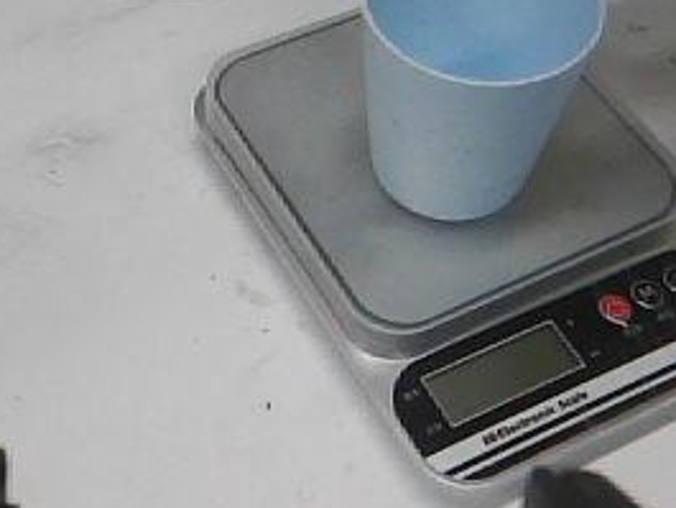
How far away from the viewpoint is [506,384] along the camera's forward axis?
1.391 feet

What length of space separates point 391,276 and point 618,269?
0.09 meters

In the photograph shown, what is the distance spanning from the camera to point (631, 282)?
1.485 ft

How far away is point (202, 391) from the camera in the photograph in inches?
17.33

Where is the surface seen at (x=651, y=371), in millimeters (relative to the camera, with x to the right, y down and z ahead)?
(107, 40, 432)

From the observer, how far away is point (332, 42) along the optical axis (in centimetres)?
49.5

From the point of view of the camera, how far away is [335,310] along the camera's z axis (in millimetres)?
433

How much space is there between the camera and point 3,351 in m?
0.45

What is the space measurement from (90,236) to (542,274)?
0.17m

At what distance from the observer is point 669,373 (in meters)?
0.43

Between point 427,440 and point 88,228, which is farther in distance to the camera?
point 88,228

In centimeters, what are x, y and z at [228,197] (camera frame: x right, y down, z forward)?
(-4.4, -2.2, 49.4)

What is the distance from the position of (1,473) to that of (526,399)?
323 millimetres

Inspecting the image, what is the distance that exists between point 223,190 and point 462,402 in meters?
0.14

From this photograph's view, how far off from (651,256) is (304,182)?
12.9cm

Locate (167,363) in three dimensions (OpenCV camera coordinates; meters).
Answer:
(-0.061, 0.039, 0.447)

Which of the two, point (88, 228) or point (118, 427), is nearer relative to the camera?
point (118, 427)

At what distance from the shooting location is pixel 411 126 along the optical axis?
39.9 centimetres

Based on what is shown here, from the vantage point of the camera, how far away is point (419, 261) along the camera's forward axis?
43.4 centimetres
